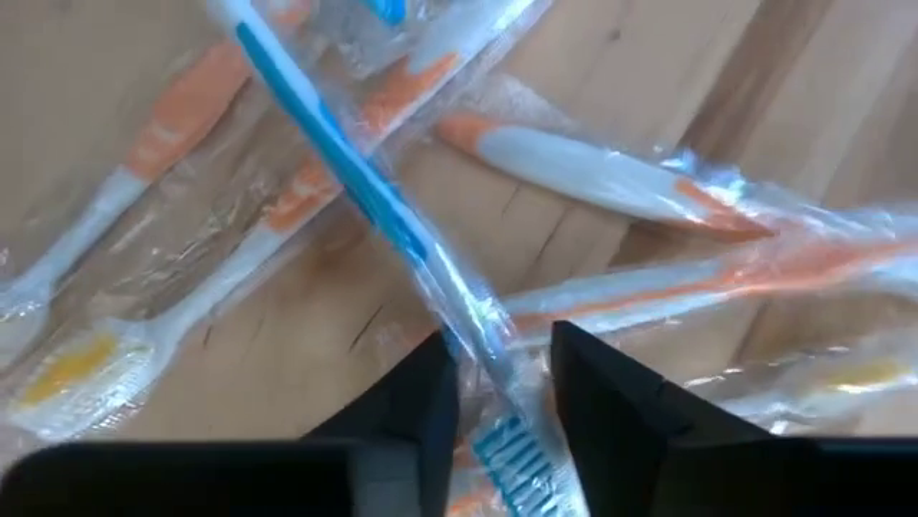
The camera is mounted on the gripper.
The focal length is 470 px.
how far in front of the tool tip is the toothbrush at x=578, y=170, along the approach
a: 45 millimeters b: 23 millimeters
b
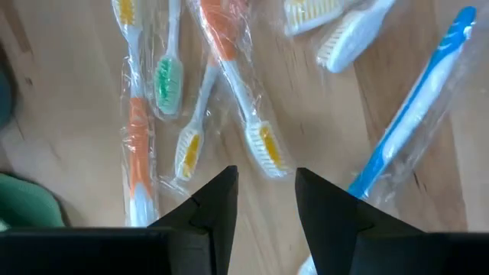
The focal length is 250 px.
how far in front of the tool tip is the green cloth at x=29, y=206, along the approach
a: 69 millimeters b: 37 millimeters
b
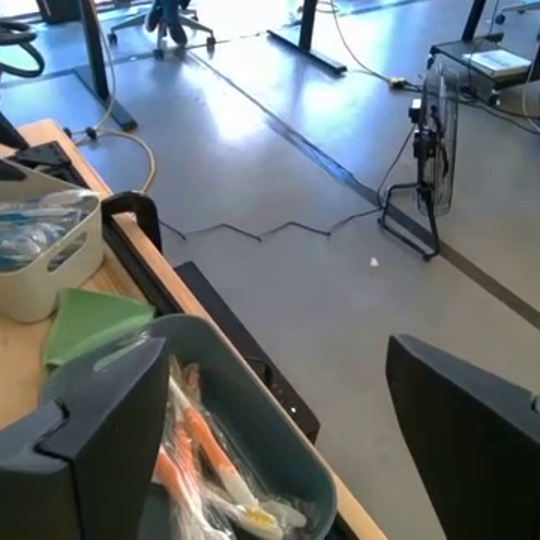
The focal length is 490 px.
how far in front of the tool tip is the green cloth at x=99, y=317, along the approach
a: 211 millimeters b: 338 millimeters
b
